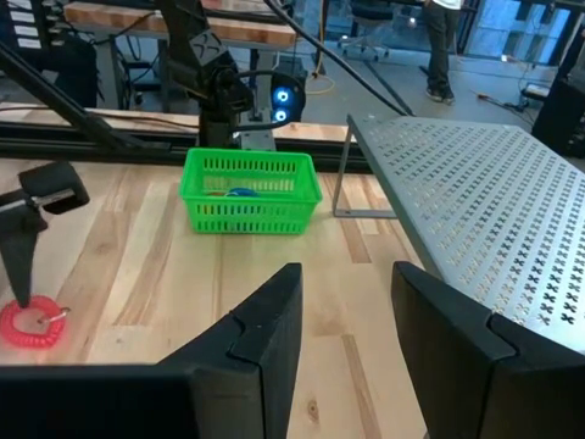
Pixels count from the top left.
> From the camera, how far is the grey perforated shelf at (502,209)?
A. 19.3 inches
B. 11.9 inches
B. 11.9 inches
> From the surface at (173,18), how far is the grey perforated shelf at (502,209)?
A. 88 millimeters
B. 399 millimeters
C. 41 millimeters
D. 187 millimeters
B. 399 millimeters
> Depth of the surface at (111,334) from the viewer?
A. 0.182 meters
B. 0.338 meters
B. 0.338 meters
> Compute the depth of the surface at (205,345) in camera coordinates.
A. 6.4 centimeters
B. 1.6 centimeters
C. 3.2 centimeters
A. 6.4 centimeters
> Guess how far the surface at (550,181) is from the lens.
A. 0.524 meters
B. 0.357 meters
B. 0.357 meters
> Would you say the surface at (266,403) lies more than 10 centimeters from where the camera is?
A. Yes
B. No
B. No
